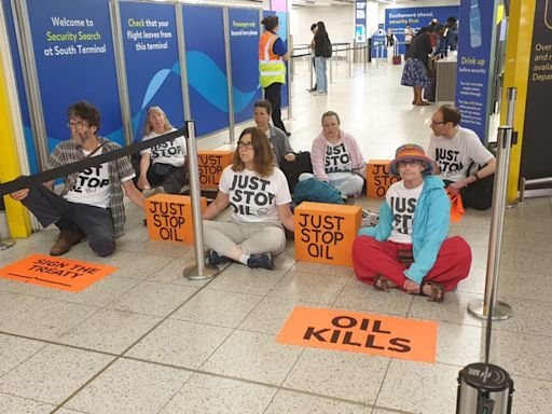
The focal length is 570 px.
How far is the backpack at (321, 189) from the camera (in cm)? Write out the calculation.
Edges: (291, 195), (341, 193)
Physical span ≈ 38.7 cm
Span in pixels = √((341 − 291)² + (195 − 193)²) = 50 px
Distance from the camera = focal length × physical span / span in pixels = 570 × 38.7 / 50 = 441.2 cm
